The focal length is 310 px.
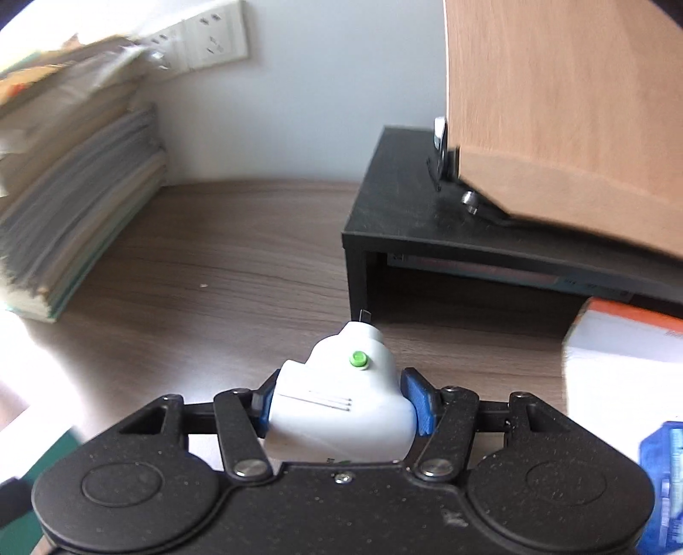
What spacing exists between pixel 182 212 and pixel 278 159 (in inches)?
5.42

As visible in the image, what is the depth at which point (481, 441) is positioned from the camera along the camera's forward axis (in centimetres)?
14.4

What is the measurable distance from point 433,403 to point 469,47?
0.208m

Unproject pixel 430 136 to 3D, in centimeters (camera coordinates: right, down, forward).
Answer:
(8.1, -15.1, 25.9)

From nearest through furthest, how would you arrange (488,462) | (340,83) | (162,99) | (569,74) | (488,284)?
(488,462) → (569,74) → (488,284) → (340,83) → (162,99)

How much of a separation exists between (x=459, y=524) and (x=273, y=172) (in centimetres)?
41.5

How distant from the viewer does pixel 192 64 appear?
0.281 meters

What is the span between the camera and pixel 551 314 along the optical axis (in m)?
0.208

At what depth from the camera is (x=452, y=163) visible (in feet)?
0.515

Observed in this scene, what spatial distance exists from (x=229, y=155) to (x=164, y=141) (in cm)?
11.9

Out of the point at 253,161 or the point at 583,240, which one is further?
the point at 253,161

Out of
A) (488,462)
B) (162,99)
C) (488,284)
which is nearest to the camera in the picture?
(488,462)

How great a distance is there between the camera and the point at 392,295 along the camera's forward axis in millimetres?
234

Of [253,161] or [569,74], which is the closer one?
[569,74]

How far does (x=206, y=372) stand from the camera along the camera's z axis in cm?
19.9

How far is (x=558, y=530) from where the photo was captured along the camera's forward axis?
0.106 ft

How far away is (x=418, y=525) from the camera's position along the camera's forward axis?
0.042 metres

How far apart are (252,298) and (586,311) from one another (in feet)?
0.787

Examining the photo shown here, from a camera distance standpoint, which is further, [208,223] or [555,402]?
[208,223]

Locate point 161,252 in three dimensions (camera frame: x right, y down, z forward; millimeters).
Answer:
(-193, -50, 298)

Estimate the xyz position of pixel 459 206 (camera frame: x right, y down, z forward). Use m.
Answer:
(0.069, -0.055, 0.175)

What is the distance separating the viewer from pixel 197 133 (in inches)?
14.20

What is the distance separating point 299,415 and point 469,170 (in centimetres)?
14.7
